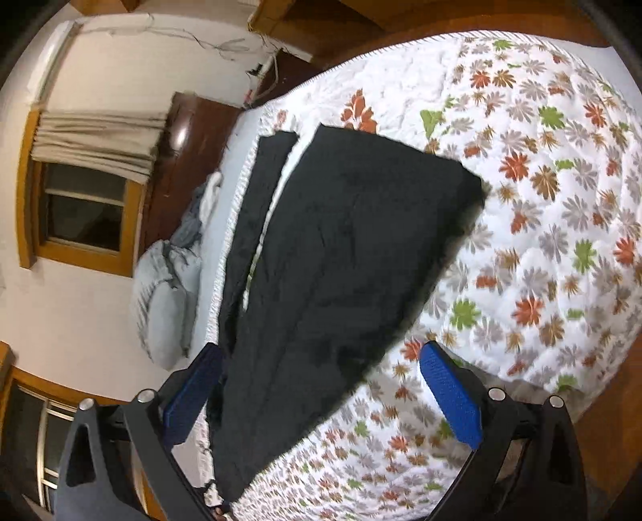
Prompt: Estimate the distance from the camera to the surface at (133,347).
1: 531 mm
2: 3449 mm
3: 1849 mm
4: 991 mm
Response: 3

Prompt: Which has the larger distance to the camera, the surface at (276,136) or the surface at (175,330)?
1: the surface at (175,330)
2: the surface at (276,136)
Response: 1

Prompt: What's the depth of the surface at (474,158) in this frame?
1: 289 mm
2: 170 mm
3: 493 mm
4: 100 mm
Response: 4

